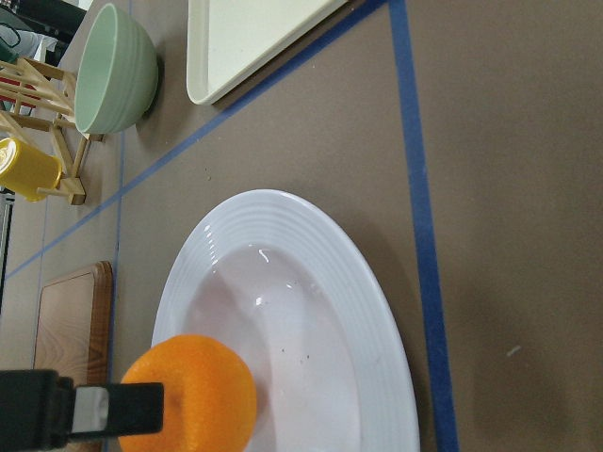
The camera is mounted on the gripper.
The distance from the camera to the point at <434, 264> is 0.19 m.
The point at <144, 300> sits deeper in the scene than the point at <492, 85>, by 0.24 m.
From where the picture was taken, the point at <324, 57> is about 0.26 m away.
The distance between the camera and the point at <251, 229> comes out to 0.24 m.
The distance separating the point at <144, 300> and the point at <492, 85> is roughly 0.36 m.
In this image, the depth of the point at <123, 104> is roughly 0.43 m.
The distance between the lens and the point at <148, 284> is 0.42 m.
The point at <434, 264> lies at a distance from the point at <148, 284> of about 0.31 m.
